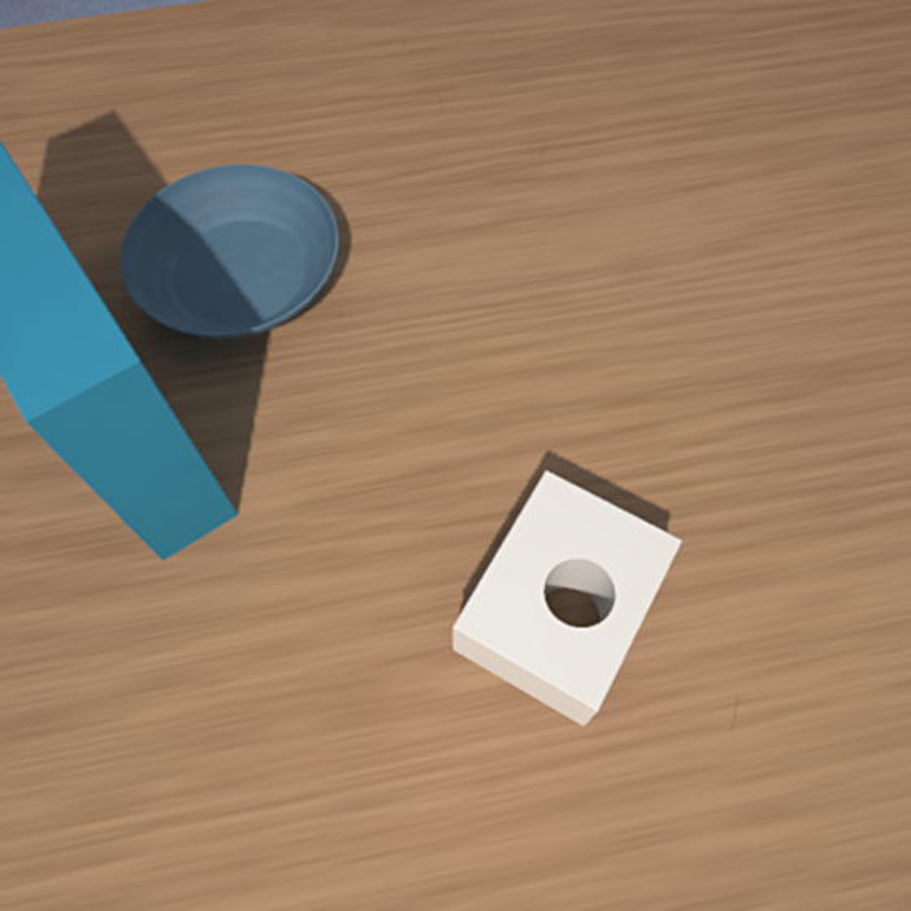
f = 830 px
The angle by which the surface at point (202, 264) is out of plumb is 90°.
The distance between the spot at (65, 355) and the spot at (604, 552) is 195 millimetres.
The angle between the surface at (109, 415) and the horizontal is 90°.
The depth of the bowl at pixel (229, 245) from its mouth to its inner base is 19 millimetres.
